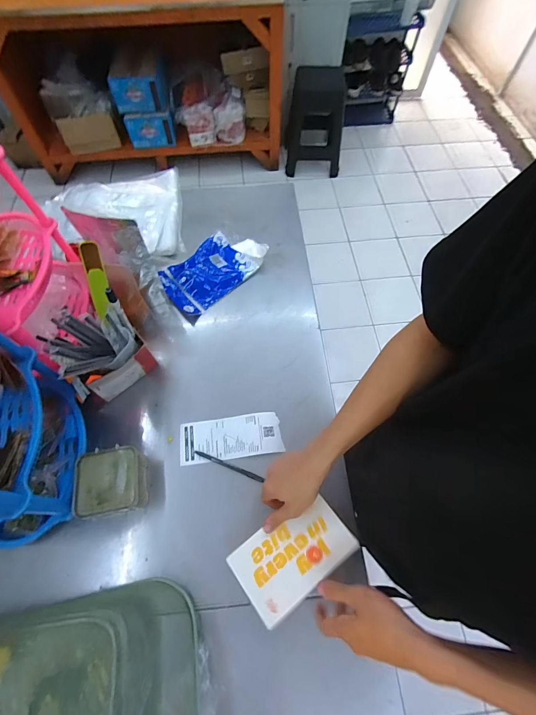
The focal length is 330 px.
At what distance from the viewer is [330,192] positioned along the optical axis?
85.63 inches

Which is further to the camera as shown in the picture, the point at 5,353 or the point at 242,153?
the point at 242,153

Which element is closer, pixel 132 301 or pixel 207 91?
pixel 132 301

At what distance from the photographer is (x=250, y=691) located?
51.7cm

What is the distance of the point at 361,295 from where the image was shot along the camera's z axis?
6.097ft

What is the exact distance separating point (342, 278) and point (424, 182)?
3.514ft

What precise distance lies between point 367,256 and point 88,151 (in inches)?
66.00

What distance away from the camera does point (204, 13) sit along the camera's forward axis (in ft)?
4.604

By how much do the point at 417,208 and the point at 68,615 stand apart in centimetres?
250.6

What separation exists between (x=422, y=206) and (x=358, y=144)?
0.697 metres

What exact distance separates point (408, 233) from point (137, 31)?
170.3 centimetres

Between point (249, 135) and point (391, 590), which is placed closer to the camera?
point (391, 590)

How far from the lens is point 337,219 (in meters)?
2.082

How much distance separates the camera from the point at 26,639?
1.564ft

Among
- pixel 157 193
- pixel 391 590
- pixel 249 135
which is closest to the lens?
pixel 391 590

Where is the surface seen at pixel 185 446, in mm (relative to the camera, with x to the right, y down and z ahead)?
(-156, 169, 632)

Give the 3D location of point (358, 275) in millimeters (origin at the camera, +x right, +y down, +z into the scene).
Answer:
(522, -473, 1908)

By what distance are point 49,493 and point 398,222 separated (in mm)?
2227

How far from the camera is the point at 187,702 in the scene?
18.58 inches

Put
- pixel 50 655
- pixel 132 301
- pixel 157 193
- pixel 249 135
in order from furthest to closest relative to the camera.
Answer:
pixel 249 135 > pixel 157 193 > pixel 132 301 > pixel 50 655

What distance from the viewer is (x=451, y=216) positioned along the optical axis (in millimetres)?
2108

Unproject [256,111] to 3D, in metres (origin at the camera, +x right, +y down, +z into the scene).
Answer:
(-0.063, -1.431, 1.921)

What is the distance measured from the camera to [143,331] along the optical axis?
759 millimetres
